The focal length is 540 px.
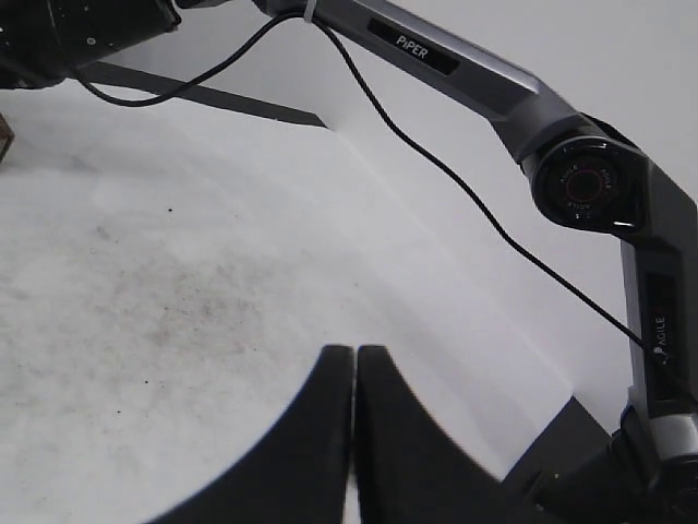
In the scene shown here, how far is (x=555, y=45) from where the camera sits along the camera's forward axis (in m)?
0.70

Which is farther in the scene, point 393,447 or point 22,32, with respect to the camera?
point 22,32

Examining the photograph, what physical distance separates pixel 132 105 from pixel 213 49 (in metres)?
0.55

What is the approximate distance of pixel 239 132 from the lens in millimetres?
749

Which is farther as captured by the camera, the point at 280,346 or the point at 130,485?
the point at 280,346

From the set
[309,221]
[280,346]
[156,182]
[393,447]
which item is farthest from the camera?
[309,221]

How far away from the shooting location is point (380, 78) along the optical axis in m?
0.87

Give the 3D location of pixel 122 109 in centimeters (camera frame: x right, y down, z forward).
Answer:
(-25.5, -14.5, 61.0)

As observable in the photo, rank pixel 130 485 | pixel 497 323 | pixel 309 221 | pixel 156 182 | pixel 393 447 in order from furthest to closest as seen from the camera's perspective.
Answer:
pixel 497 323 → pixel 309 221 → pixel 156 182 → pixel 130 485 → pixel 393 447

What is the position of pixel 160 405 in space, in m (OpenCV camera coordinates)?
(-0.125, 0.110, 0.358)

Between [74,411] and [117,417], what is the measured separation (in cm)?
2.5

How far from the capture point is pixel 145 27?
380mm

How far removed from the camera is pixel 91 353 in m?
0.36

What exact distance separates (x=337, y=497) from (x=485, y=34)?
0.78 meters

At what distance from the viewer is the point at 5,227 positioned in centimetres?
39.1

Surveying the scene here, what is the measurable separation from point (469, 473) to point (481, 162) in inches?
29.91

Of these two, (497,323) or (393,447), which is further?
(497,323)

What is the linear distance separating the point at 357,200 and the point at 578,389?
0.41m

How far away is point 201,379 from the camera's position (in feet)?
1.29

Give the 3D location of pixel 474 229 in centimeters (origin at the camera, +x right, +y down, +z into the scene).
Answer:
(19.1, -1.3, 82.2)

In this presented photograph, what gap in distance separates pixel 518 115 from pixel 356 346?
27.2cm

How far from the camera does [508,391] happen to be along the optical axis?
65.2 cm

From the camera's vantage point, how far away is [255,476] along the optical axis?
6.8 cm
